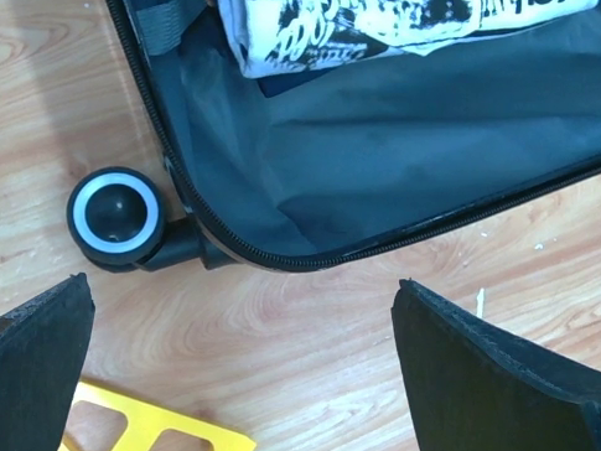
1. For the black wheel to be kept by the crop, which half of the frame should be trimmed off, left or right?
right
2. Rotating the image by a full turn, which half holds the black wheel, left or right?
left
